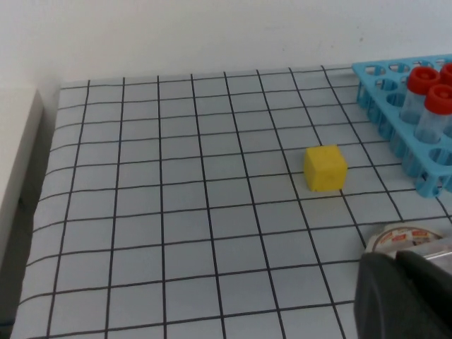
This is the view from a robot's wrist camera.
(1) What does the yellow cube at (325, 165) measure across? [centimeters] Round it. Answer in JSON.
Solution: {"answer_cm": 5}
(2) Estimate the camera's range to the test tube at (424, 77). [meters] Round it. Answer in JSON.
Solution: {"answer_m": 0.45}
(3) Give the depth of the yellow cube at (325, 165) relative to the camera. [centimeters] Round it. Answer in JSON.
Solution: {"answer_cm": 48}
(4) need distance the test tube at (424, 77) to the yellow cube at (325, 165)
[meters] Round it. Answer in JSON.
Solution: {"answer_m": 0.13}
